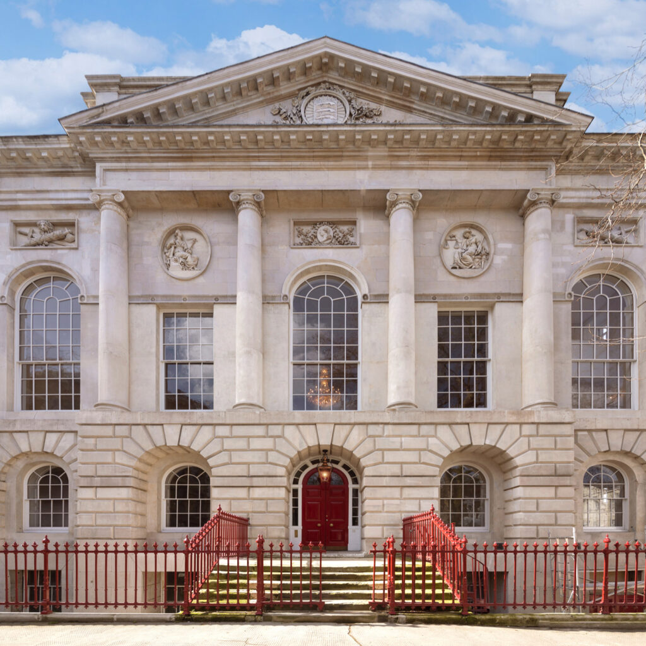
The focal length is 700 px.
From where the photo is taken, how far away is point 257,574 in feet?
38.9

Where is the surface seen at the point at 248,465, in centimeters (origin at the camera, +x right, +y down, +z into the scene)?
(-199, 384, 1873)

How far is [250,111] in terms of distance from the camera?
66.3 feet

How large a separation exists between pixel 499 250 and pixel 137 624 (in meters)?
14.0

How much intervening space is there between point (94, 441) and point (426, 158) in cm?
1208

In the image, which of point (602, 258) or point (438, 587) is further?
point (602, 258)

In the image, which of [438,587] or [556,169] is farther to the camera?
[556,169]

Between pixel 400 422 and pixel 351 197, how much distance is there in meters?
6.57

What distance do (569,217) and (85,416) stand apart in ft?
48.5

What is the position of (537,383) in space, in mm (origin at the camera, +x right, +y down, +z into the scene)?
(5810, 1647, 18859)

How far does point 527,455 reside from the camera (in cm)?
1859

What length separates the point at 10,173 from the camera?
20625 millimetres

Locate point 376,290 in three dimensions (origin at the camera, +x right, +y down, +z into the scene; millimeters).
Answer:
(1529, -932, 20000)

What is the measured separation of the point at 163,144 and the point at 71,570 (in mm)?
12011

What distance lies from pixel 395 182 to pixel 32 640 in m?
14.4

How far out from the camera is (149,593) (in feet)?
60.4

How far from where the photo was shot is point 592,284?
20.6m

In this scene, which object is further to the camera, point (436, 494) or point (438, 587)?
point (436, 494)

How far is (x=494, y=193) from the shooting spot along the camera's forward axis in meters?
19.9

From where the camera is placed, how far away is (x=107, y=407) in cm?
1891

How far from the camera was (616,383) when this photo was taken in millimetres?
20094
